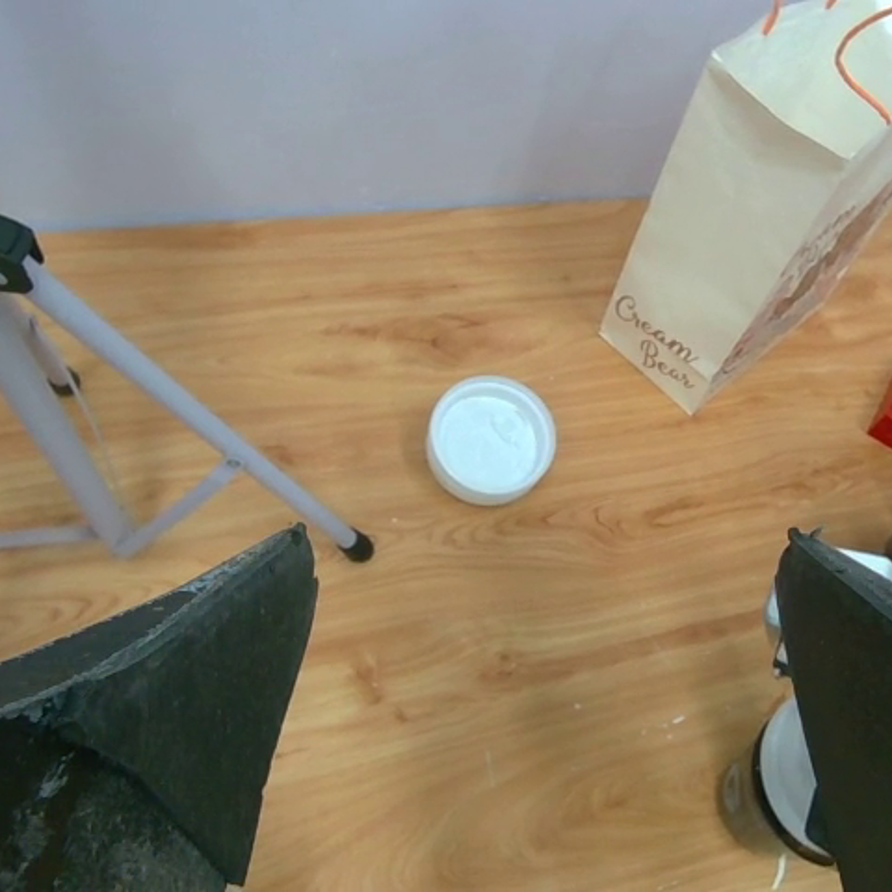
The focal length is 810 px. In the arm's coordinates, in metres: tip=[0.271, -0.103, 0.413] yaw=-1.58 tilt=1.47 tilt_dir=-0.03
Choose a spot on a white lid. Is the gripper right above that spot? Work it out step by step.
White lid: at (491, 426)
Spot straight below the gripper: (435, 844)
Gap right in the image ≈ 0.017 m
Gap up in the image ≈ 0.273 m
Image right, in the arm's axes = (cos(yaw), sin(yaw)) = (cos(-1.58), sin(-1.58)) = (-0.009, -1.000)
Image up, in the arm's axes = (-sin(yaw), cos(yaw)) = (1.000, -0.009)
Move = gap right × image right + gap up × image up = 0.017 × (-0.009, -1.000) + 0.273 × (1.000, -0.009) = (0.273, -0.019) m
Goal = tip + move = (0.271, -0.103) + (0.273, -0.019) = (0.544, -0.122) m
Distance to move = √(0.273² + (-0.019)²) = 0.274 m
Lined up (within 0.02 m)? 0.274 ≥ 0.02, so no
